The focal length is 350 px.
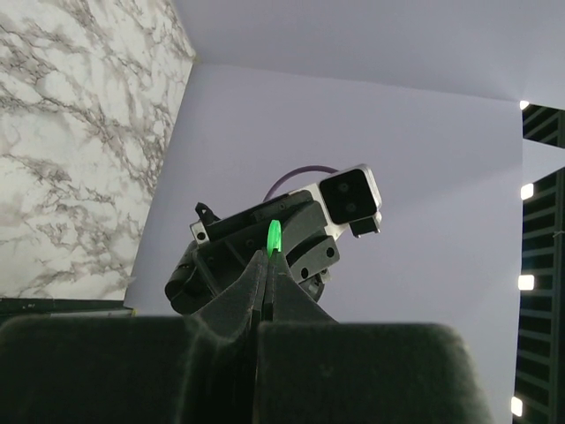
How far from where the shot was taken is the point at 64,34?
541 millimetres

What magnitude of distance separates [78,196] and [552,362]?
8.796 ft

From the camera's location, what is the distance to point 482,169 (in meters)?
0.893

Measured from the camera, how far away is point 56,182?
57.6cm

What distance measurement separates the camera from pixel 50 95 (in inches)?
21.03

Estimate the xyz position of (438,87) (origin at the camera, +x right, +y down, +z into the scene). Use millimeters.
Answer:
(426, -356, 953)

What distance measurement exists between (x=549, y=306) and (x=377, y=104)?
6.922ft

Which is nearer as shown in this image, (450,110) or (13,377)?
(13,377)

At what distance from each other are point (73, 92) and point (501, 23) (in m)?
0.845

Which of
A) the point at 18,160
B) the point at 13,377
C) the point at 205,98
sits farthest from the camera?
the point at 205,98

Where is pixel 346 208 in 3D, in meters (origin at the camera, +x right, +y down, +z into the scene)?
(0.052, -0.007, 0.292)

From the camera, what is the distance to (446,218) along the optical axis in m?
0.877

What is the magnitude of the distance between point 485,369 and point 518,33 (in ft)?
2.438

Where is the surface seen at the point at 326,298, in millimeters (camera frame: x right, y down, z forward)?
(103, 204, 862)

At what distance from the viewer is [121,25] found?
0.668 meters

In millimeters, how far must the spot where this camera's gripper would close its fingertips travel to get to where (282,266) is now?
23

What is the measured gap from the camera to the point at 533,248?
2.426 metres

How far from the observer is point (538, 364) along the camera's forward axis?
85.95 inches

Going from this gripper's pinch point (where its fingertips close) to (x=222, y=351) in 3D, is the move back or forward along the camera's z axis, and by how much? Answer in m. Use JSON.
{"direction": "back", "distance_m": 0.105}

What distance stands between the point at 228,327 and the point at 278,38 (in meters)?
0.957

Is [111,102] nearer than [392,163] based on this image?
Yes

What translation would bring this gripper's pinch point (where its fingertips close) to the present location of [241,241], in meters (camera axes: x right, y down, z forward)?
(-0.024, -0.001, 0.093)

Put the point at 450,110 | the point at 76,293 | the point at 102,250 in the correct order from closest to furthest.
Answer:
1. the point at 76,293
2. the point at 102,250
3. the point at 450,110

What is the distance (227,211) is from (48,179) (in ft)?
1.475

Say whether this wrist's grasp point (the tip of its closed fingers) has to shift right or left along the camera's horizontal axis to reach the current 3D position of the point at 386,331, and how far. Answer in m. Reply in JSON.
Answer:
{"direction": "right", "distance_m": 0.016}

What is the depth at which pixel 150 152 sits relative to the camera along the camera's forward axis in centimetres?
85.5

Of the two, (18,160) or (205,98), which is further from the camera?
(205,98)
